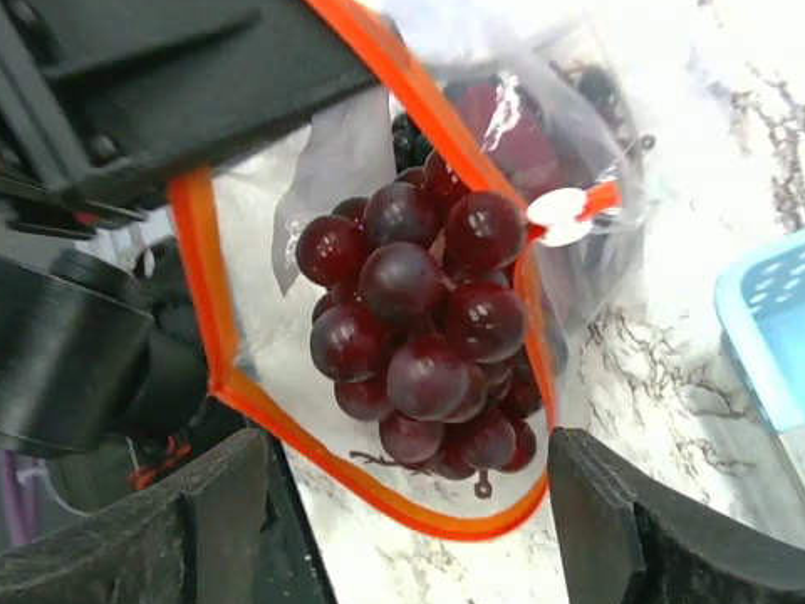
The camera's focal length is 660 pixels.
Is the round red fruit near (x=428, y=373) less than 0.01 m from the gripper's fingertips?
No
